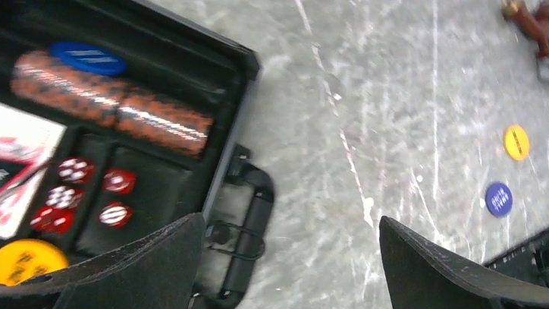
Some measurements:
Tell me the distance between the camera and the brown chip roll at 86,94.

about 9.6 inches

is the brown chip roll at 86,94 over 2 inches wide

no

